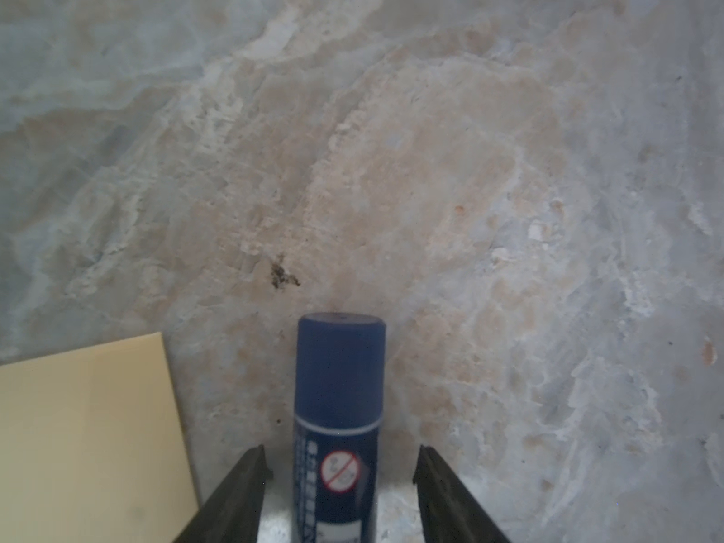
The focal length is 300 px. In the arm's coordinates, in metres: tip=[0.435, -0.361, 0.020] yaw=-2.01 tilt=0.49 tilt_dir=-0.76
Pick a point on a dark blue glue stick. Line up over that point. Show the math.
Dark blue glue stick: pixel (342, 502)
Going straight down, the gripper lands at: (338, 464)
Error right in the image ≈ -0.002 m
Error up in the image ≈ 0.000 m
Image right, in the arm's axes = (cos(yaw), sin(yaw)) = (cos(-2.01), sin(-2.01)) = (-0.425, -0.905)
Image up, in the arm's axes = (-sin(yaw), cos(yaw)) = (0.905, -0.425)
Move = error right × image right + error up × image up = -0.002 × (-0.425, -0.905) + 0.000 × (0.905, -0.425) = (0.001, 0.002) m
Goal = tip + move = (0.435, -0.361) + (0.001, 0.002) = (0.436, -0.359) m
Length of the move = √(0.001² + 0.002²) = 0.002 m
Already lined up (within 0.02 m)? 0.002 < 0.02, so yes
